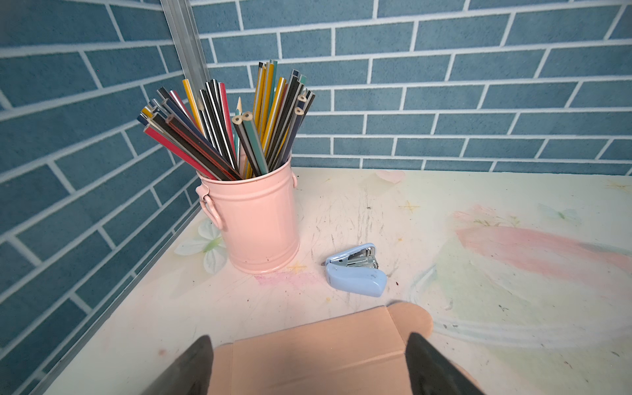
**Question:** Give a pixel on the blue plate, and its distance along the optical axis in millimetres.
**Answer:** no blue plate visible

**Question:** What is the depth value of the spot at pixel (230, 364)?
**Answer:** 186 millimetres

**Question:** Where in the image can you see the small blue stapler?
**Answer:** (355, 273)

